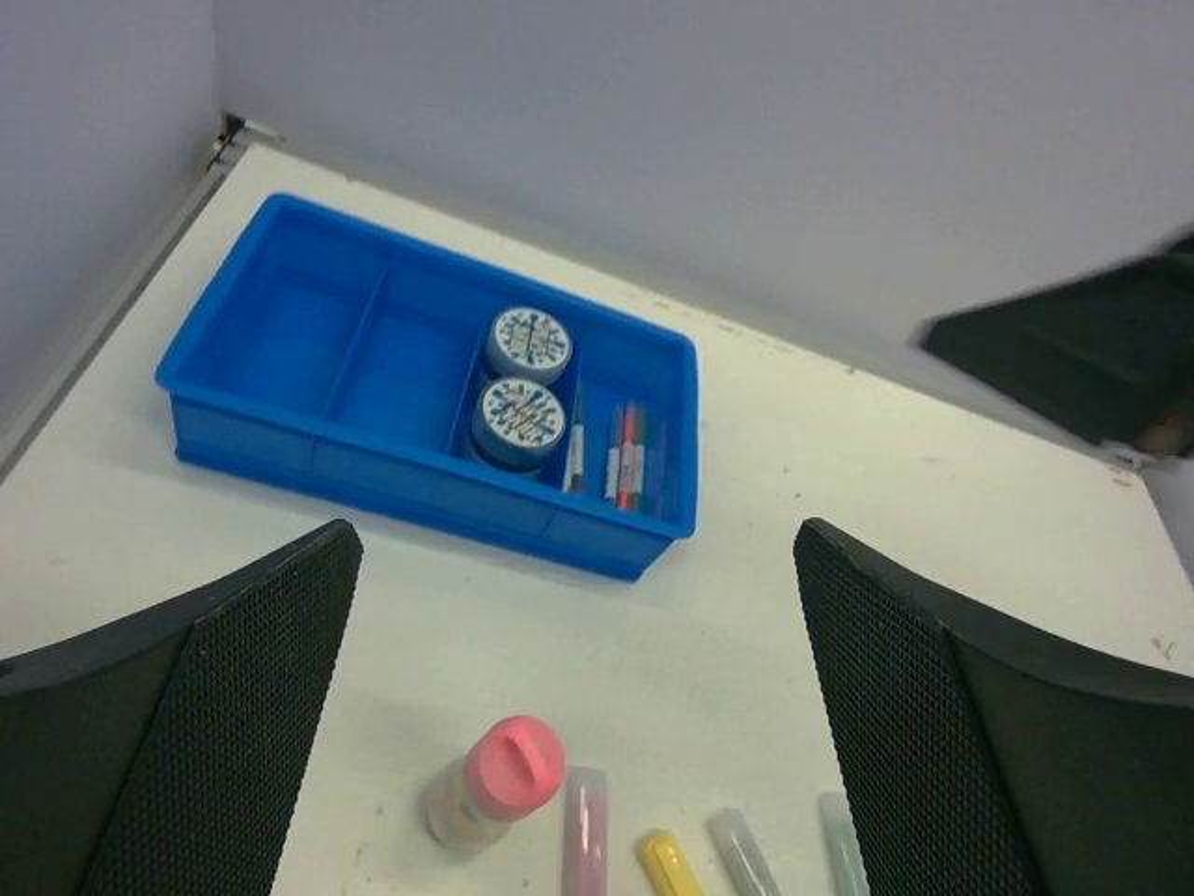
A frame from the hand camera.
To pick up the blue tray @ (318, 374), how wide is it across?
A. 394mm
B. 106mm
C. 204mm
C
How far apart are the yellow marker @ (661, 857) and the blue tray @ (318, 374) in real space, point to point?
A. 117mm
B. 219mm
C. 410mm
C
What's the distance to the blue tray @ (318, 374) from the camera position?
A. 71mm
B. 278mm
C. 141mm
D. 548mm
D
